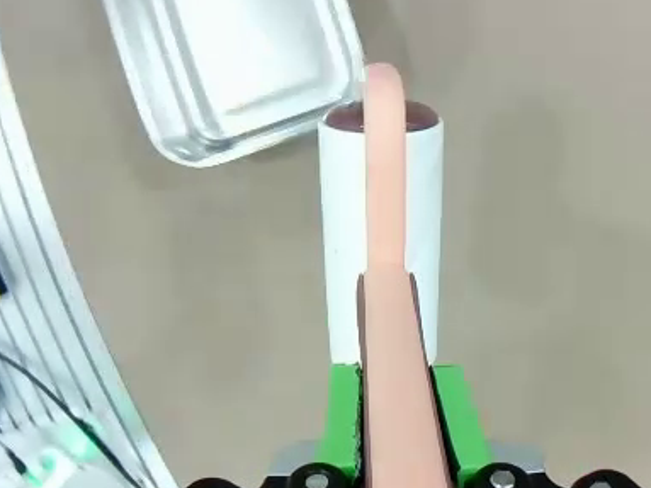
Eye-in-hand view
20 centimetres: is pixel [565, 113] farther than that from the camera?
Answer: yes
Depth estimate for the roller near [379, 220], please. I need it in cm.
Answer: approximately 18.7 centimetres
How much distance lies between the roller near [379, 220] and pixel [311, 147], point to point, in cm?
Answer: approximately 21.4 centimetres
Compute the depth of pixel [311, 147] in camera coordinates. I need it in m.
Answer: approximately 0.392 metres
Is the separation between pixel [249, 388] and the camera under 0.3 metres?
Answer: no
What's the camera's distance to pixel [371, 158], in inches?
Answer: approximately 7.3 inches
